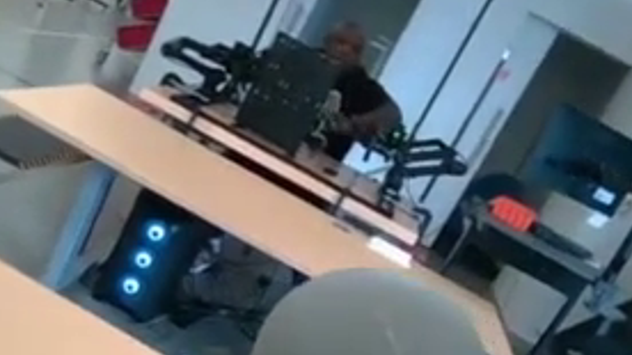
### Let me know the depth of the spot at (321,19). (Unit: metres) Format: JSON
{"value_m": 3.971}

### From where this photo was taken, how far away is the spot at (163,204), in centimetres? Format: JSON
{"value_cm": 265.6}

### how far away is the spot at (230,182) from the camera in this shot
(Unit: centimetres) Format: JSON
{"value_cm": 253.5}

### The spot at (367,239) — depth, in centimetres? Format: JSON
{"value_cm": 276.4}

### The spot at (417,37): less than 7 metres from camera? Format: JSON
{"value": true}

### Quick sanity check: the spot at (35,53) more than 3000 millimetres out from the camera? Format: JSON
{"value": true}

